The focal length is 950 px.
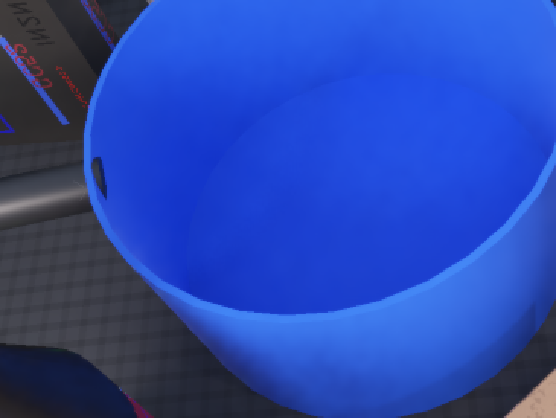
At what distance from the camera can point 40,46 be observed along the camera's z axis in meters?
0.48

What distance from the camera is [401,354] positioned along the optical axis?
36.2 cm

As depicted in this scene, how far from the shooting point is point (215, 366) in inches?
18.08

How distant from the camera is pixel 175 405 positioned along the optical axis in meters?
0.46

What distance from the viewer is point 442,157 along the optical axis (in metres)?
0.48

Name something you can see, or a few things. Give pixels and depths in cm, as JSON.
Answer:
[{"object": "bottle", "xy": [0, 415], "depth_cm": 27.1}]

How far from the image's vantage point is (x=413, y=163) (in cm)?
48.2

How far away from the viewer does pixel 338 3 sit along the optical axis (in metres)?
0.47

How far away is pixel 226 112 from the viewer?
0.50m
